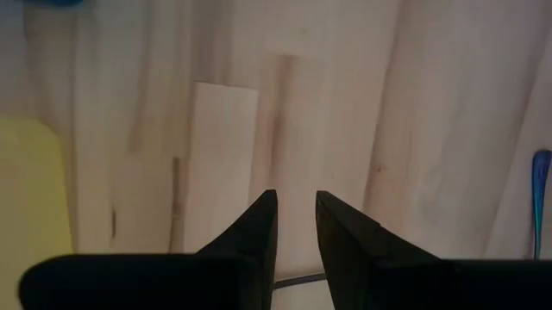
Distance from the end of the fingers to the blue iridescent utensil at [539, 167], please. I need it in centimetres. Answer in JSON.
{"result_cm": 26.7}

